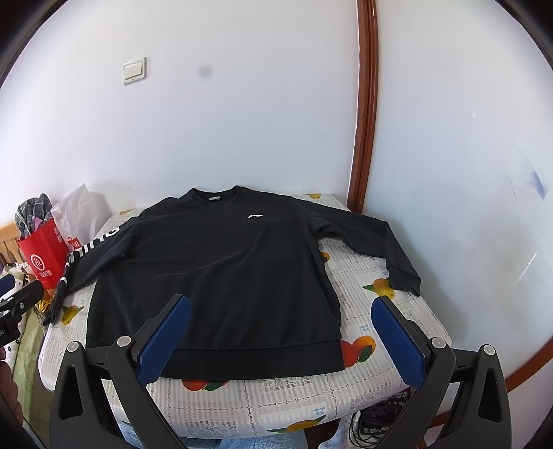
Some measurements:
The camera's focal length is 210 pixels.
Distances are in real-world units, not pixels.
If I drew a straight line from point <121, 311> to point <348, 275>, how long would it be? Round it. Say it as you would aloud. forty-six centimetres
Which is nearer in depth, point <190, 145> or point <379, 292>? point <379, 292>
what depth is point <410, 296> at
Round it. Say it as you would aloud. thirty-six centimetres
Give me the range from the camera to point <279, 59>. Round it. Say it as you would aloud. fifty centimetres
